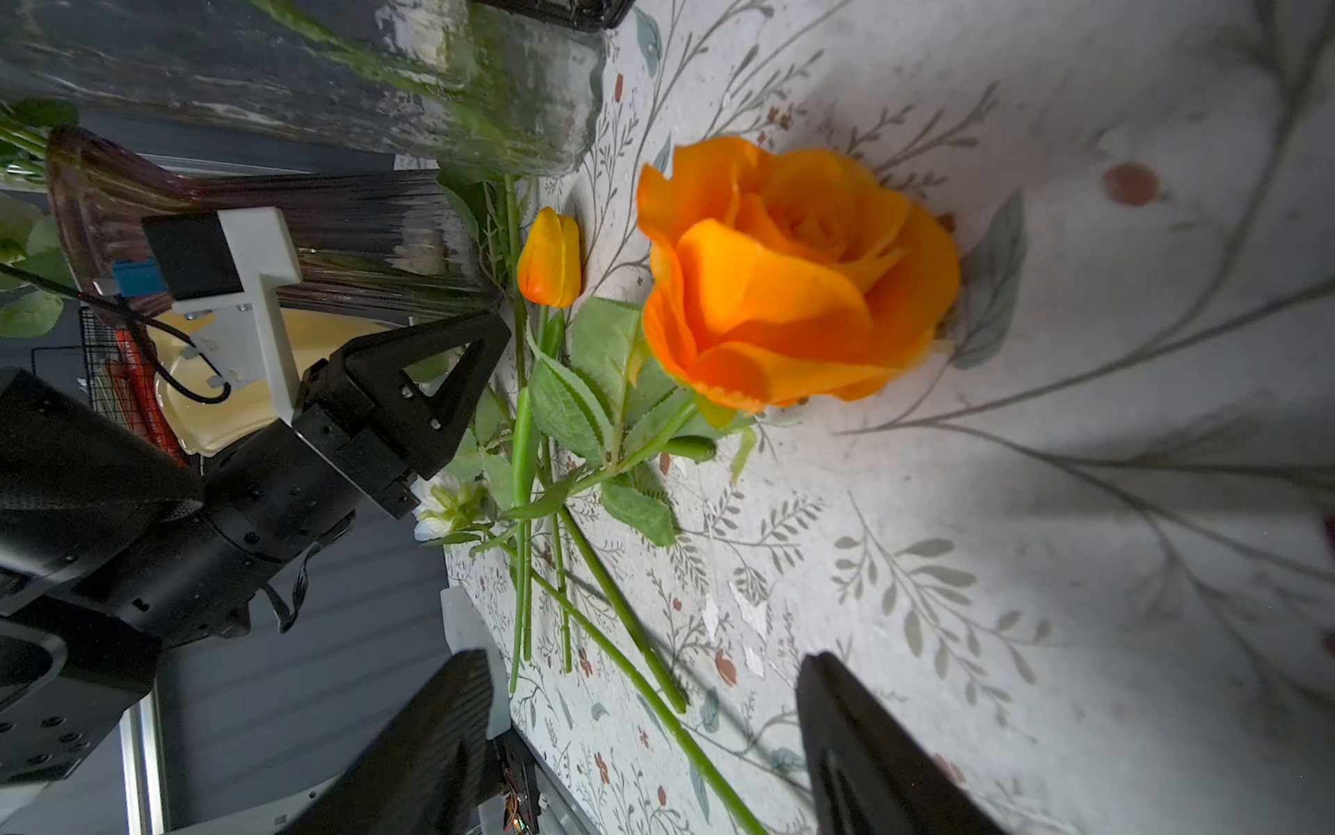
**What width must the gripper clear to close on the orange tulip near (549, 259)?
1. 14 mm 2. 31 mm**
2

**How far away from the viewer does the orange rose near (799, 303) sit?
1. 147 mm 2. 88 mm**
2

